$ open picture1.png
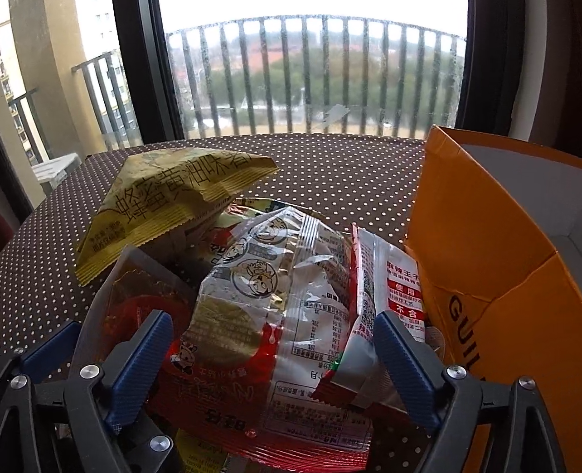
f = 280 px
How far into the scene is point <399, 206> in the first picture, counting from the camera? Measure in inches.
11.3 inches
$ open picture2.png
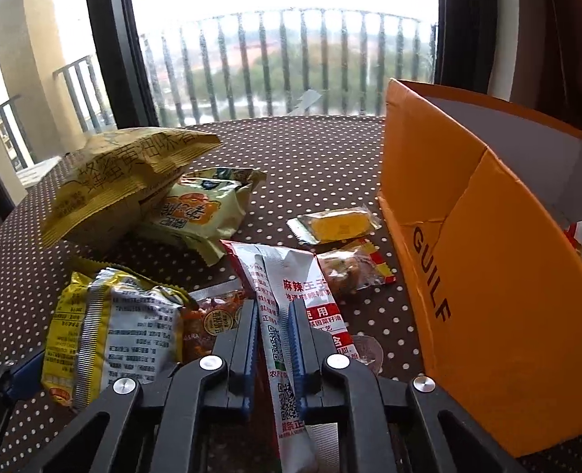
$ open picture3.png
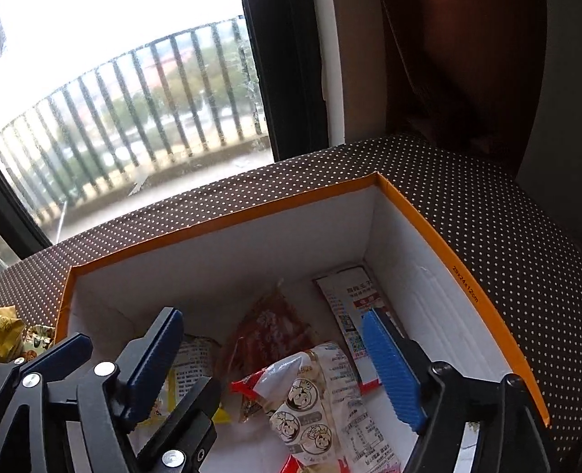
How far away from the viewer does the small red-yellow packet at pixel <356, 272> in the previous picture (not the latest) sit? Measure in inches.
6.9 inches
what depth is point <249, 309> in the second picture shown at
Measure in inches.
4.0 inches
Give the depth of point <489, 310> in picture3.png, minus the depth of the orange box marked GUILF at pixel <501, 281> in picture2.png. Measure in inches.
1.9 inches
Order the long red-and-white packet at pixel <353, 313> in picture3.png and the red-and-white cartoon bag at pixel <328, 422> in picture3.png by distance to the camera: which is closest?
the red-and-white cartoon bag
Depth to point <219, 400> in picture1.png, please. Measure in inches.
3.7 inches
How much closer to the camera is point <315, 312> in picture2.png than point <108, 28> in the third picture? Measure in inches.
8.3 inches
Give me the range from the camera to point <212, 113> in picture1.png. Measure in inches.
23.6 inches
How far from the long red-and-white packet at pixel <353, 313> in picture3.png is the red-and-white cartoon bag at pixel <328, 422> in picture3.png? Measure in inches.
4.6 inches
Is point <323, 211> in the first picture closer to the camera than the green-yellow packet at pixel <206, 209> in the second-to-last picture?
no
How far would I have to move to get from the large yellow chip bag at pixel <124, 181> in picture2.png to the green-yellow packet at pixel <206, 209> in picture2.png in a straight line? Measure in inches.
2.6 inches
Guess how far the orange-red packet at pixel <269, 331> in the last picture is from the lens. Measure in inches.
8.5 inches
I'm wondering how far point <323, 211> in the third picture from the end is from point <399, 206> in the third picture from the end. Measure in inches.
3.3 inches
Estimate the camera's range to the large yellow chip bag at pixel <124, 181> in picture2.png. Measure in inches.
6.5 inches
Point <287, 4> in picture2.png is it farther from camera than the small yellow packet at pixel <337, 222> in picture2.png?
yes
